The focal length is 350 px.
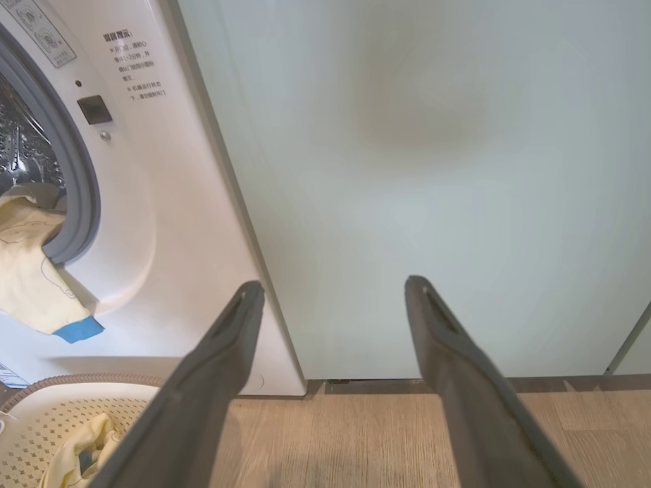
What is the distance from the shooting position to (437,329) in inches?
3.36

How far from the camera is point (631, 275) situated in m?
0.343

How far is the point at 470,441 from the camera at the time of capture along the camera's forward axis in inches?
2.59

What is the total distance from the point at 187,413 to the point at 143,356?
527 millimetres

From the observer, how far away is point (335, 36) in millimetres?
235

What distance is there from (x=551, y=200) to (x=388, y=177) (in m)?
0.146

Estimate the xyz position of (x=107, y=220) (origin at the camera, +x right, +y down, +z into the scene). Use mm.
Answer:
(-236, -25, 379)

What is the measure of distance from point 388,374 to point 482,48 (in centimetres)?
41.2

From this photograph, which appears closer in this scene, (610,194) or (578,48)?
(578,48)

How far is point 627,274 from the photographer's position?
1.124ft

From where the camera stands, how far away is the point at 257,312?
3.92 inches

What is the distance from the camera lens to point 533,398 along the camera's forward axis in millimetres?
531

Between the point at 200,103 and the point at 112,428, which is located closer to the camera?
the point at 200,103

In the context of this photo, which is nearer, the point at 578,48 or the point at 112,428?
the point at 578,48

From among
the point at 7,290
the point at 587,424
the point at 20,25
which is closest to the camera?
the point at 20,25

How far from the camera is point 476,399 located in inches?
2.72

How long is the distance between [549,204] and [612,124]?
0.251 feet

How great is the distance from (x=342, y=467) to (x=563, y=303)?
368 mm

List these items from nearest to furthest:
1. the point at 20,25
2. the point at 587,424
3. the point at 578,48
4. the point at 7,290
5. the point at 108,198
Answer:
the point at 578,48 < the point at 20,25 < the point at 108,198 < the point at 7,290 < the point at 587,424

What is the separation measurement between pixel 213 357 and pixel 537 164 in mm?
297

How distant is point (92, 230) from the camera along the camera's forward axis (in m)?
0.395

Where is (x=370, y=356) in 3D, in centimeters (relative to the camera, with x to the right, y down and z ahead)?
(6.0, 15.2, 46.7)

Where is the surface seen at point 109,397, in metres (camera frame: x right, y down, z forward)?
(-0.319, 0.227, 0.512)
